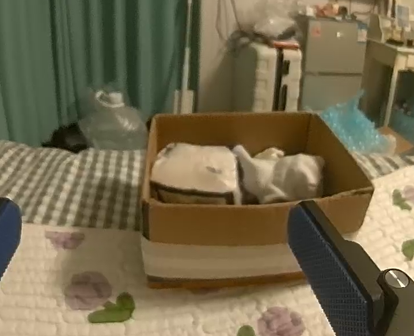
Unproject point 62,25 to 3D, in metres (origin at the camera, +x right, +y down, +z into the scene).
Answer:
(-0.844, -0.828, 1.844)

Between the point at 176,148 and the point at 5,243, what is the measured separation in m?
0.25

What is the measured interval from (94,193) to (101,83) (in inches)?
72.13

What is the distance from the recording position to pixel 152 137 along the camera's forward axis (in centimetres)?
38.9

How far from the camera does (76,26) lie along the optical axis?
190.9 cm

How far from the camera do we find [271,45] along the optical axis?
67.90 inches

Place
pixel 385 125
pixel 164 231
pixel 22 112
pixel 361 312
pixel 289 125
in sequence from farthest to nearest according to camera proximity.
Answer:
1. pixel 385 125
2. pixel 22 112
3. pixel 289 125
4. pixel 164 231
5. pixel 361 312

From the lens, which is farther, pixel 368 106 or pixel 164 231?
pixel 368 106

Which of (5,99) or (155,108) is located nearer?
(5,99)

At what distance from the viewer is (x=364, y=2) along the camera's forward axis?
6.575 ft

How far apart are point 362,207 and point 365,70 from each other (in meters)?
2.07

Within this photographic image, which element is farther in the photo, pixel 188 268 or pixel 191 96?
pixel 191 96

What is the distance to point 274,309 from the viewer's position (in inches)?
12.93

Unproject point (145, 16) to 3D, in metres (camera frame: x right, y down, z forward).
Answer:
(-0.354, -0.908, 1.966)

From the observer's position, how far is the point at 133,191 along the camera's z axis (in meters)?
0.47

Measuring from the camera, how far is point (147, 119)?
2282mm

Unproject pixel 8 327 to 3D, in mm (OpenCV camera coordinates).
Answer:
(-173, 158, 269)

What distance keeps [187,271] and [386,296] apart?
0.26 meters

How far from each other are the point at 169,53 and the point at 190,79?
209mm

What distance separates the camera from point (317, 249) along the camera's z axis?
0.10 metres

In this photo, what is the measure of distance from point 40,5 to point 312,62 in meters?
1.52

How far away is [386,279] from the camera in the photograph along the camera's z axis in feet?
0.27

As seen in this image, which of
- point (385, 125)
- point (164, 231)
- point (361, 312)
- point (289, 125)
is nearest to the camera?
point (361, 312)
